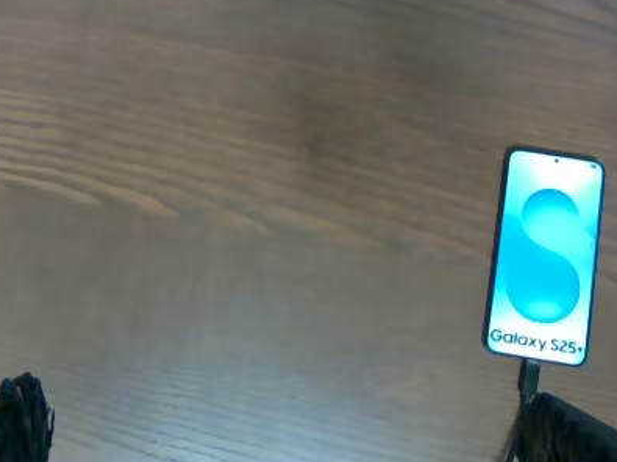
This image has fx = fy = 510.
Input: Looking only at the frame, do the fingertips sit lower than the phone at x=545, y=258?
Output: yes
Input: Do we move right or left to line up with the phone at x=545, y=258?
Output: right
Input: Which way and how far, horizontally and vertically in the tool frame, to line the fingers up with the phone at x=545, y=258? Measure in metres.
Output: right by 0.196m / down by 0.102m
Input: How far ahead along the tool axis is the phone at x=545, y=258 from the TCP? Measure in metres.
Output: about 0.264m
